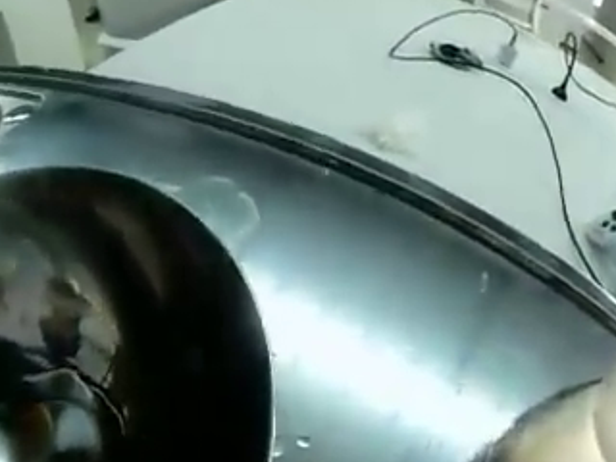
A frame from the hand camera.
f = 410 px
Does the point at column 4, row 355 fall at a range of less than 0.06 m from the camera?
No
Identify whichever of the point at column 337, row 81 and the point at column 395, row 299 lies farther from the camera. Reply in plain English.
Out of the point at column 337, row 81 and the point at column 395, row 299, the one further from the camera is the point at column 337, row 81.
So how far away from us is the point at column 441, row 156 in this picture? Reply in plain English.
The depth of the point at column 441, row 156 is 0.421 m.
If you stretched a string from the point at column 4, row 355 straight to the point at column 214, row 49, how long would it be? Reply in plain English.
The point at column 4, row 355 and the point at column 214, row 49 sit about 0.512 m from each other.
nearer the camera? the point at column 543, row 214 or the point at column 439, row 222
Reply in plain English.
Comparing the point at column 543, row 214 with the point at column 439, row 222, the nearer to the camera is the point at column 439, row 222.
Depth to the point at column 214, row 49, please. Reply in plain English.
Measured from the camera, the point at column 214, row 49 is 0.538 m away.
